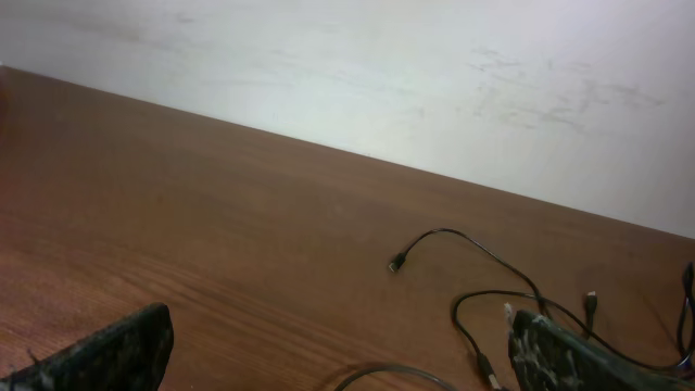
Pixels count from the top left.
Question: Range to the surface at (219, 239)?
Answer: That's 384 millimeters.

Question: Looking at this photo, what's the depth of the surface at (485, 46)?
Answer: I'd estimate 516 millimeters.

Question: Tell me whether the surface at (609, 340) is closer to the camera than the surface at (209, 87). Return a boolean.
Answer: True

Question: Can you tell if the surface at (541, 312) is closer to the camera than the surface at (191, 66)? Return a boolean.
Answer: True

